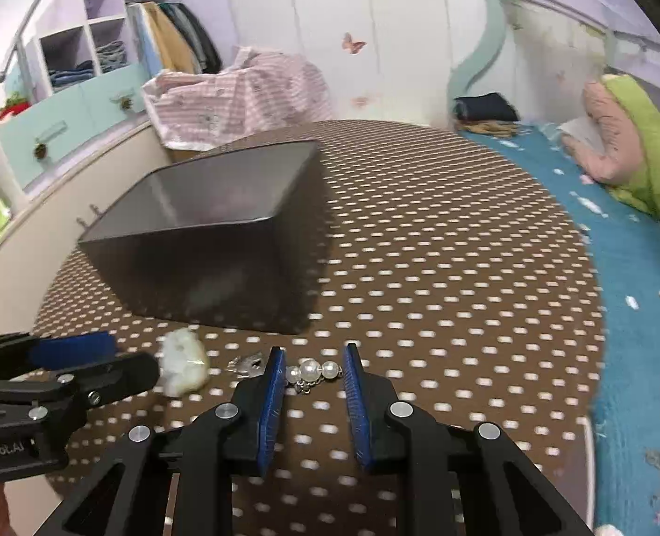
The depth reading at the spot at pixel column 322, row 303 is 16 centimeters.
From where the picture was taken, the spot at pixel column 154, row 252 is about 12 centimeters away.
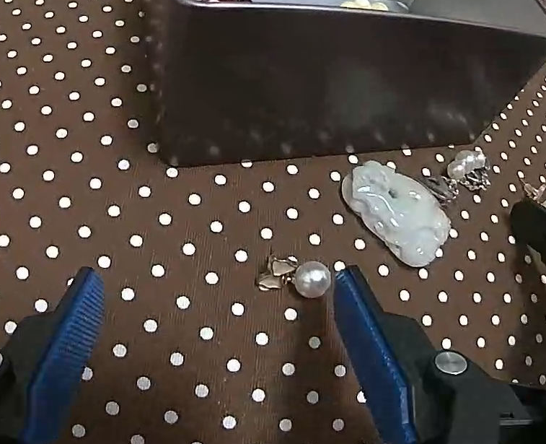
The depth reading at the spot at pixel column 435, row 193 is 17 centimeters.
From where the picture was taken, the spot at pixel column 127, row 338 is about 12 centimeters away.
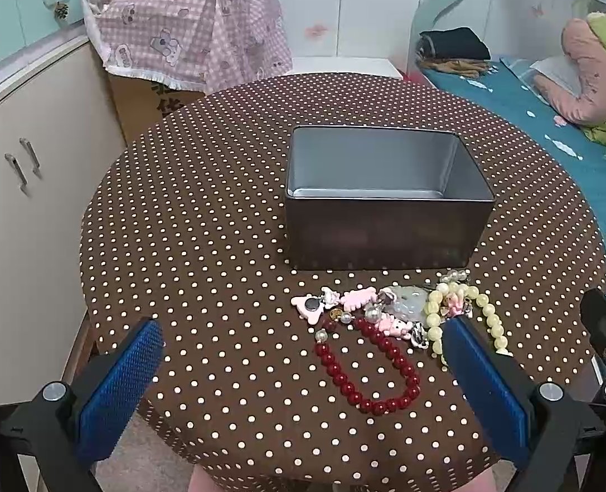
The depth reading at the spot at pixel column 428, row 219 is 22 centimeters.
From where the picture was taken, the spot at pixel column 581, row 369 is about 18 centimeters away.
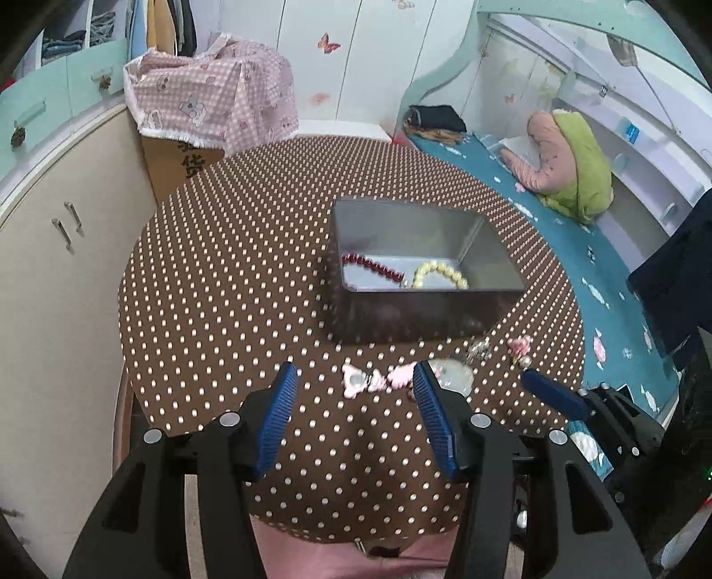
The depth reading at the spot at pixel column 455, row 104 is 140 centimeters.
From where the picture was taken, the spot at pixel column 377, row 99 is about 137 centimeters away.
